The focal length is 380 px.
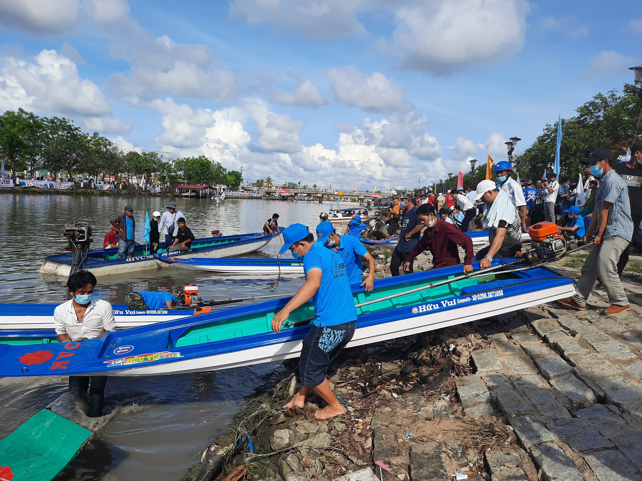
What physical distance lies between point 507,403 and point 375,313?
184 centimetres

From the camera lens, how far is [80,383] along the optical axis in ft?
15.8

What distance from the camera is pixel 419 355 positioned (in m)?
5.22

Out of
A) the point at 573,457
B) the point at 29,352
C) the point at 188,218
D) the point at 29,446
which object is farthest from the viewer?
the point at 188,218

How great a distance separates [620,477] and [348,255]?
12.4 ft

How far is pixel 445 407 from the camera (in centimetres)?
398

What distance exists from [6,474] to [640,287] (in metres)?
8.83

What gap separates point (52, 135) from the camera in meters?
62.6

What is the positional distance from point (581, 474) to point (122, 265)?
13.1 metres

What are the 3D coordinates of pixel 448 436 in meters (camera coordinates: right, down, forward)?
(1.17, 1.81, 3.50)

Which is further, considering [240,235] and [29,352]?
[240,235]

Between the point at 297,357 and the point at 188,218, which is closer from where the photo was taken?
the point at 297,357

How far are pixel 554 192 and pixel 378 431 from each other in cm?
1109

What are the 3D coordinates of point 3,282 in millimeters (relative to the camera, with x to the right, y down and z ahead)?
(-9497, 1266, 11352)

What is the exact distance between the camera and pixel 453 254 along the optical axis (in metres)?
6.61

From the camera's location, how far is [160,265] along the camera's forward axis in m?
14.0

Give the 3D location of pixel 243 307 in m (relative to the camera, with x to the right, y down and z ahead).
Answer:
(-1.19, 1.03, 5.84)

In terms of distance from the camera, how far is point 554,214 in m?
11.9

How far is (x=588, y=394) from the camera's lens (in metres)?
3.64

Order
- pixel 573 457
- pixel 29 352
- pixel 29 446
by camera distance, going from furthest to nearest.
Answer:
1. pixel 29 352
2. pixel 29 446
3. pixel 573 457

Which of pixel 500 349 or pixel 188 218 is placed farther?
pixel 188 218

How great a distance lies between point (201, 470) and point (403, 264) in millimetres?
5151

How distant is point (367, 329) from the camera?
475cm
